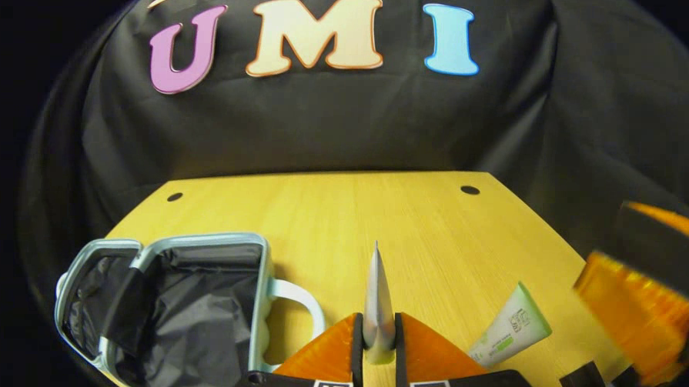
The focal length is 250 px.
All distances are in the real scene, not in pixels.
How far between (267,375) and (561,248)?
1.771 feet

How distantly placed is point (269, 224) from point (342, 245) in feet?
0.535

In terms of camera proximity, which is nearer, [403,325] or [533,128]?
[403,325]

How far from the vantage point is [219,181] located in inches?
27.12

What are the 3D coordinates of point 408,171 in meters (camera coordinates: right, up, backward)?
(0.188, 0.077, -0.711)

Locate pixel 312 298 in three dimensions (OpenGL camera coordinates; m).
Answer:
(-0.040, -0.131, -0.249)

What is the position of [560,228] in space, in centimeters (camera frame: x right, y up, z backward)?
(75.1, -12.2, -61.2)

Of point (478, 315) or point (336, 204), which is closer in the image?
point (478, 315)

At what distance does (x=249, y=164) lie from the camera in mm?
706

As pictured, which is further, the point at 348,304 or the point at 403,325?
the point at 348,304

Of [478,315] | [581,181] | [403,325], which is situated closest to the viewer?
[403,325]

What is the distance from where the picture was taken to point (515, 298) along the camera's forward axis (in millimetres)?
135

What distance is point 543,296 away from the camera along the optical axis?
252mm

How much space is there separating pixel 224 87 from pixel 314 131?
1.015ft

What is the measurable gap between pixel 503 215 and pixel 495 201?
68 millimetres

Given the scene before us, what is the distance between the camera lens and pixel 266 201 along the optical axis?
0.557m

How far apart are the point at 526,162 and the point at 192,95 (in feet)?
3.569

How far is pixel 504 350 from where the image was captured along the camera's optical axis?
0.411ft

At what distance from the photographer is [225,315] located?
9.96 inches

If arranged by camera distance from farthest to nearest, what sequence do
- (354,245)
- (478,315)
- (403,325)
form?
1. (354,245)
2. (478,315)
3. (403,325)

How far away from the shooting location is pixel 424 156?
0.694 meters

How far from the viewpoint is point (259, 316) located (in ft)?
0.720

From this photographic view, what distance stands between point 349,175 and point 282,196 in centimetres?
20.0
